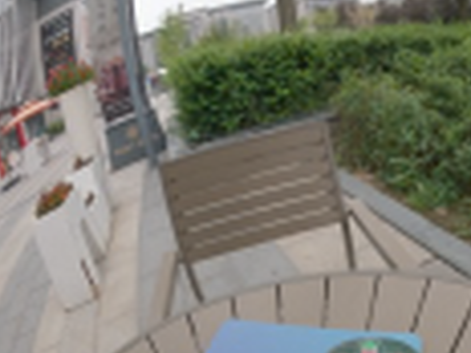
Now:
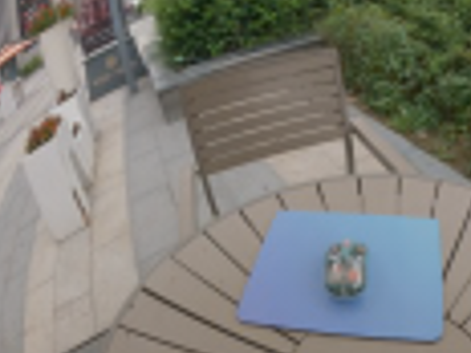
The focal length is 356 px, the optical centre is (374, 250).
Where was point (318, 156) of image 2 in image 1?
[330, 238]
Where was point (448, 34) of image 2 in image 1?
[463, 101]
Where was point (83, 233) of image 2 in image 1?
[90, 305]
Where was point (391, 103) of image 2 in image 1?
[407, 179]
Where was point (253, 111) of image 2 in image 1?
[238, 193]
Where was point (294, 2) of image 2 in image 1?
[307, 75]
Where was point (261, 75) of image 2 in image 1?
[246, 152]
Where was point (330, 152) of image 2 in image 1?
[345, 234]
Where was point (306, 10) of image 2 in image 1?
[322, 84]
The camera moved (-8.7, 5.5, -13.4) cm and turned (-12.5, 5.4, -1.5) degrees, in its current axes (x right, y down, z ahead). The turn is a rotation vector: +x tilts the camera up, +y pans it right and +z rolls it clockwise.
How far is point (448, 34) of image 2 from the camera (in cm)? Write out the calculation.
Same point in image 1: (463, 101)
Lens distortion: too large to triangulate
Estimated depth ~ 216.4 cm
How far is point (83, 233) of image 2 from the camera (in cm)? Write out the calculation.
Same point in image 1: (90, 305)
Lens distortion: too large to triangulate
Estimated depth ~ 162.1 cm
